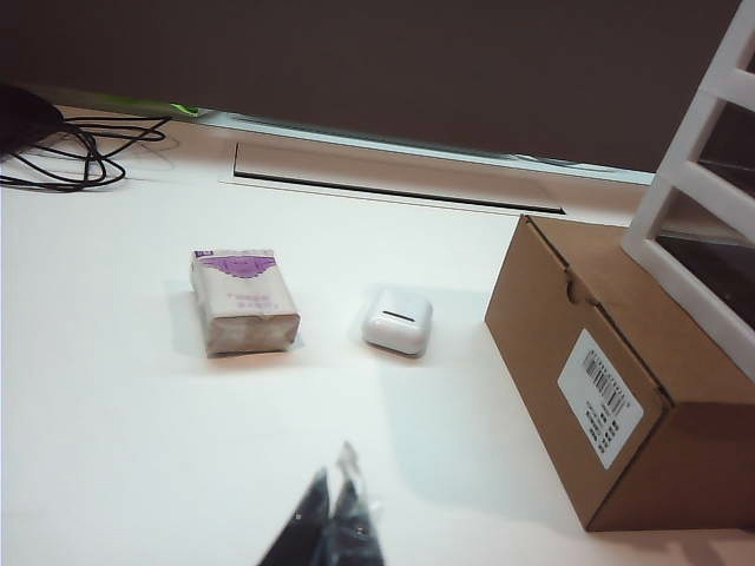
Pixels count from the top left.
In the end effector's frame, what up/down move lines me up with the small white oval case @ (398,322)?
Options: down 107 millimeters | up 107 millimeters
down 107 millimeters
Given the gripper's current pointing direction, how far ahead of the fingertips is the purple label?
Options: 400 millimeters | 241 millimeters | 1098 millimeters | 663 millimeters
241 millimeters
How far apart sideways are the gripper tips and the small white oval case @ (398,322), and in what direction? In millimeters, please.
Right 14 millimeters
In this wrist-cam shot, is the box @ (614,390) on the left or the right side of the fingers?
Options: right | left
right
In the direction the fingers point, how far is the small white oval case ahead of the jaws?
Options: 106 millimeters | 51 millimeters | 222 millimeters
222 millimeters
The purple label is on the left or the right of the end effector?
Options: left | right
left
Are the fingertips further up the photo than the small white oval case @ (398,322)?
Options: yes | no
no
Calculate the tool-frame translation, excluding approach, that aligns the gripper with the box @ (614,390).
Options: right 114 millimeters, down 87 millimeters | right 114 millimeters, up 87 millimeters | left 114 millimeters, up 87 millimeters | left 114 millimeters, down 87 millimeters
right 114 millimeters, down 87 millimeters
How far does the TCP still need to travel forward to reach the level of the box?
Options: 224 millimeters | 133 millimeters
133 millimeters
